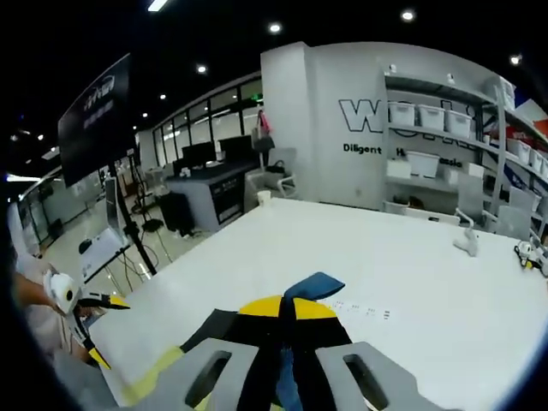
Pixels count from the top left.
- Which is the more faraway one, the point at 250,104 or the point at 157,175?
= point at 157,175
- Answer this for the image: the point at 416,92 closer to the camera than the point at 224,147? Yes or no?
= yes
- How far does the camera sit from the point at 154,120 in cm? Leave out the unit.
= 442
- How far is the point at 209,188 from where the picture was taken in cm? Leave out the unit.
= 200
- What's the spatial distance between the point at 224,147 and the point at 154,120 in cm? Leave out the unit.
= 380
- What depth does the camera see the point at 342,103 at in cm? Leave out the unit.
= 201
